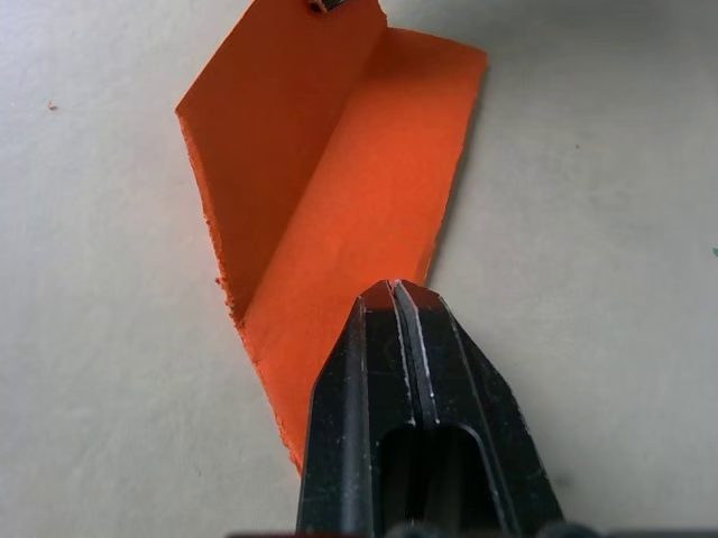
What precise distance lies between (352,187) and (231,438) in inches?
2.70

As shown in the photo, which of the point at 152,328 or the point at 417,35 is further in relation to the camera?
the point at 417,35

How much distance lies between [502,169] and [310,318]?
0.228ft

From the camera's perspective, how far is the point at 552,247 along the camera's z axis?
11.6 cm

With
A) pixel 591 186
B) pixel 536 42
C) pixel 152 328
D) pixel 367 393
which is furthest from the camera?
pixel 536 42

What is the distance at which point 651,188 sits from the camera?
5.06 inches

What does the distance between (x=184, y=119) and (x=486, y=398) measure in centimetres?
7.7

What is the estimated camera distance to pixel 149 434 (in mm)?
87

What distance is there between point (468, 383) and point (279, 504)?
0.155 feet

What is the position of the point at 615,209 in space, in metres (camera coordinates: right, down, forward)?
(0.073, -0.017, 0.124)

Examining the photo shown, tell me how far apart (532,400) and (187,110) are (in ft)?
0.318

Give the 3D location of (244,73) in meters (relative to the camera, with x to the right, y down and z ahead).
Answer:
(-0.026, -0.044, 0.100)

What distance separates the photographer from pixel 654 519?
0.296 ft

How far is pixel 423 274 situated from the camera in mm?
109

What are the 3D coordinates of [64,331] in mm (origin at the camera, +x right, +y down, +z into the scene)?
(-63, 14, 94)

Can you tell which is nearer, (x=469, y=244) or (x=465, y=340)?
(x=465, y=340)

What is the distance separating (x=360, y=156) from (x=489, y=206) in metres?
0.038

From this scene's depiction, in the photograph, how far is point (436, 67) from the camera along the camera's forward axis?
0.452ft

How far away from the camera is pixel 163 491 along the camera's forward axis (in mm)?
83

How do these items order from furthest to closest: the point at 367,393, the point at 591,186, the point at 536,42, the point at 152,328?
1. the point at 536,42
2. the point at 591,186
3. the point at 152,328
4. the point at 367,393

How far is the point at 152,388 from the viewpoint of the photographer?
9.1 centimetres

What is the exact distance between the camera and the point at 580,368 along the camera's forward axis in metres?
0.103

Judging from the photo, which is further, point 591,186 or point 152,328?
point 591,186
